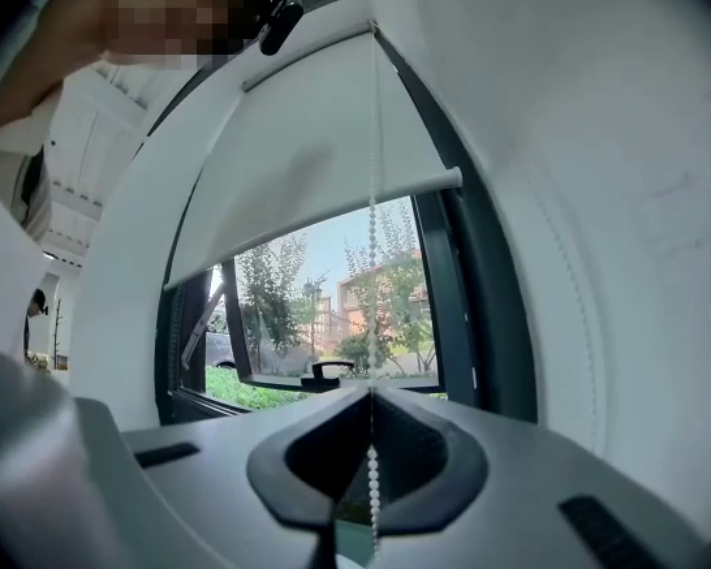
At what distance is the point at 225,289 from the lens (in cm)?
62.8

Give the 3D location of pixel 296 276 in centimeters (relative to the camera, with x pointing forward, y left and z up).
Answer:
(55.7, 17.0, 2.3)

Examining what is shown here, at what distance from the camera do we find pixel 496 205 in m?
0.168

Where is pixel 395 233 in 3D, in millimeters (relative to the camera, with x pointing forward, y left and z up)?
(448, -92, 120)

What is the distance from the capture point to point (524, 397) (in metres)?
0.120

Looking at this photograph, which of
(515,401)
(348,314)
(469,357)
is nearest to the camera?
(515,401)

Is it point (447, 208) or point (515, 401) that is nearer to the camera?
point (515, 401)

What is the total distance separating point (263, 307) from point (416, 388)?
500 mm

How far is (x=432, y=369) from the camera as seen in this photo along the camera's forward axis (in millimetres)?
402

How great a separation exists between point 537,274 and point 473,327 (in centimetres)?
9.2

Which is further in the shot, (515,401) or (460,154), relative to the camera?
(460,154)

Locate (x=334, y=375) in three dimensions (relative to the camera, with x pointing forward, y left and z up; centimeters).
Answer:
(49.3, 6.0, -24.2)

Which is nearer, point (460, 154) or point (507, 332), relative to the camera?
point (507, 332)

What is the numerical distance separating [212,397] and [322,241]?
46.8 cm

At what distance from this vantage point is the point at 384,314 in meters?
0.449

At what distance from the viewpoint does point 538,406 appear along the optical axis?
0.364ft

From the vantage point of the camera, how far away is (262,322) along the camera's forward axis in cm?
59.9

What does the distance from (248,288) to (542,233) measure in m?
0.724

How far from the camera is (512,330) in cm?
14.1

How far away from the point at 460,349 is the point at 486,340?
3.0cm

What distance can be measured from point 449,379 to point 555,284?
13.7 centimetres

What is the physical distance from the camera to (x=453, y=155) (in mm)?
211

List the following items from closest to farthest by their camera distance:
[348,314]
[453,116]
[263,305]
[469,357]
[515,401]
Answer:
[515,401] < [469,357] < [453,116] < [348,314] < [263,305]
